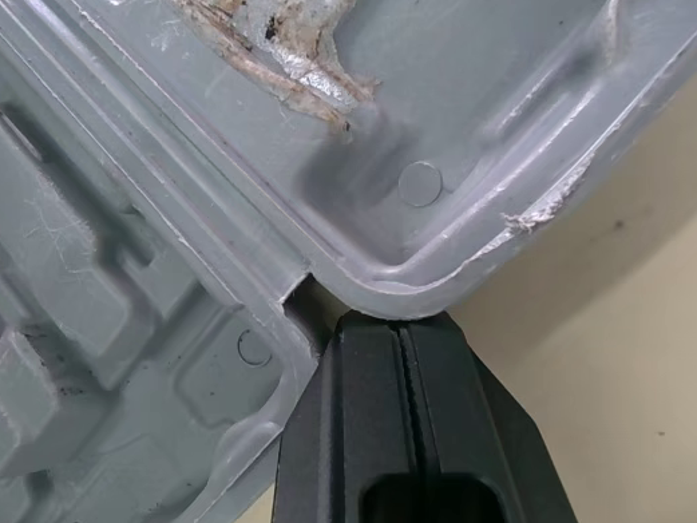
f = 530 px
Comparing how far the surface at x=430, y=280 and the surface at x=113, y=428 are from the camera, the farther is the surface at x=113, y=428.
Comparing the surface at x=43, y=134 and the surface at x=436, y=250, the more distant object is the surface at x=43, y=134.
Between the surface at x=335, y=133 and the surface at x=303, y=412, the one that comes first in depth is the surface at x=303, y=412.
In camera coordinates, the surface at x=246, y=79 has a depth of 95 millimetres.
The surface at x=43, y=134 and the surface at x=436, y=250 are 89 millimetres apart.
